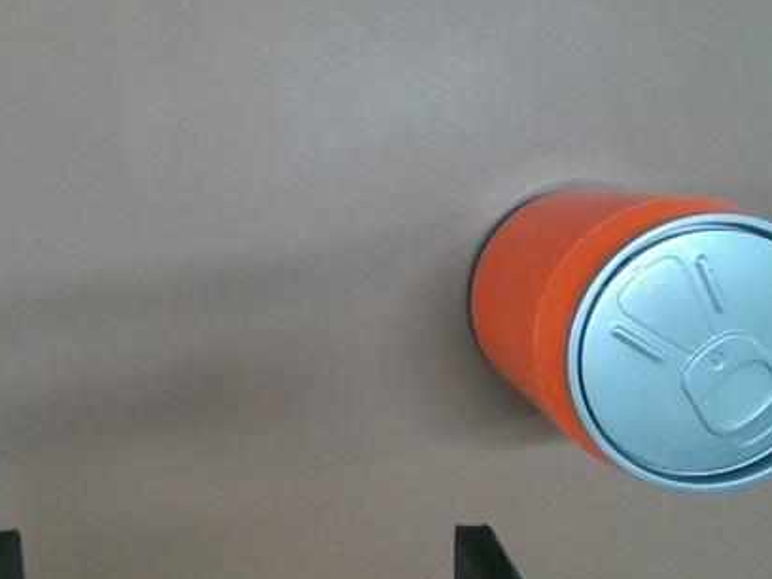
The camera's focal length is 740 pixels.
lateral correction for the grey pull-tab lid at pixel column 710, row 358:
right
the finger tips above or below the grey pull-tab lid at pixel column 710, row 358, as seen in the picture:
below
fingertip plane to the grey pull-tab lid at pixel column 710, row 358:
10.0 inches
